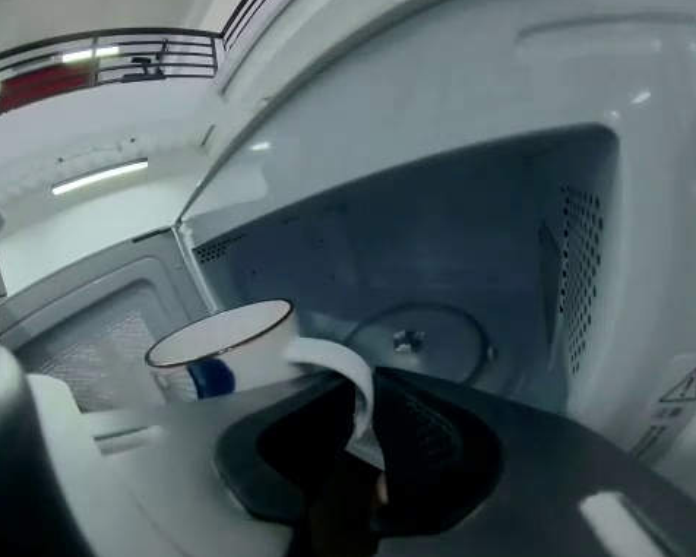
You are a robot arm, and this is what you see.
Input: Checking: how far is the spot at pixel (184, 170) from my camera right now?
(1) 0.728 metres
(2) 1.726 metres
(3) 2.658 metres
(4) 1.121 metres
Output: (3)
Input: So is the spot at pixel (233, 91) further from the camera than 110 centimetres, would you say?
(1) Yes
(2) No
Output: (1)
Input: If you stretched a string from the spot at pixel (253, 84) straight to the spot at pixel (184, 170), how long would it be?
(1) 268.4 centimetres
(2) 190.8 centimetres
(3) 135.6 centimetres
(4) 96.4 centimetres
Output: (2)
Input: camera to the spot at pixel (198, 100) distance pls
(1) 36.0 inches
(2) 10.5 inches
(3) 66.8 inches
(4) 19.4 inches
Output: (3)
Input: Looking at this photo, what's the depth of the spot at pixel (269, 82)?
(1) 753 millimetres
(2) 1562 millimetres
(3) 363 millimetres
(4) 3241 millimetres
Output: (2)
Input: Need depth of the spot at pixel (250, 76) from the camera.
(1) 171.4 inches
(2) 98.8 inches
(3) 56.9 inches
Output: (3)
